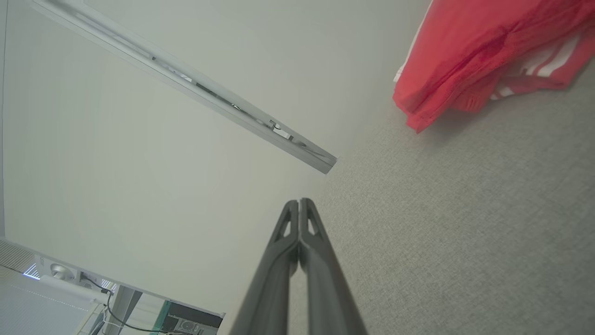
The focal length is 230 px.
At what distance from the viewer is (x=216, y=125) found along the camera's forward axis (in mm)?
719

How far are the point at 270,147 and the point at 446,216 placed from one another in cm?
62.9

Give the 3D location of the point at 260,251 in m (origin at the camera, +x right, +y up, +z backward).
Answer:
(-0.152, -0.258, -0.928)

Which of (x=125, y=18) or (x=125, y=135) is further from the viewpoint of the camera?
(x=125, y=135)

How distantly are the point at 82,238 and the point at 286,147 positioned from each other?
2.904 ft

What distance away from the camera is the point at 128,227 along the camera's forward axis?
0.864 m

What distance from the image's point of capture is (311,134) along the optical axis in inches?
29.30

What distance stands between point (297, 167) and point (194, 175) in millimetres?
355

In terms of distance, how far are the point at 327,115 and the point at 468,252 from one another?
2.038 ft

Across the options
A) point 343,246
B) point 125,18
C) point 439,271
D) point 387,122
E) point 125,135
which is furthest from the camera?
point 125,135

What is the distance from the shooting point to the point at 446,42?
23.7cm

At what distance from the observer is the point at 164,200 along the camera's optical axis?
2.696 ft

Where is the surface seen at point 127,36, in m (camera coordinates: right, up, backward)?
(-0.462, 0.411, -0.598)

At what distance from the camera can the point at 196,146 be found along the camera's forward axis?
29.24 inches

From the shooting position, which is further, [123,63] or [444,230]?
[123,63]

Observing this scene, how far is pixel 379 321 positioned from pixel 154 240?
95.5 cm

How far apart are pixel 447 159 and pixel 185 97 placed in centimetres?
71.1

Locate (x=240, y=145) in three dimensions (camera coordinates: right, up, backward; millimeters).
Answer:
(-187, 138, -749)

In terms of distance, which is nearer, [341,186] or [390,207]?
[390,207]

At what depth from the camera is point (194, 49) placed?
621 mm

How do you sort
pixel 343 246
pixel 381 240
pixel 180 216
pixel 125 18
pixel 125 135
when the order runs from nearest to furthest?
pixel 381 240 → pixel 343 246 → pixel 125 18 → pixel 125 135 → pixel 180 216

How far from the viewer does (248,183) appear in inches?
31.87

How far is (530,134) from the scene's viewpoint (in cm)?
15.6
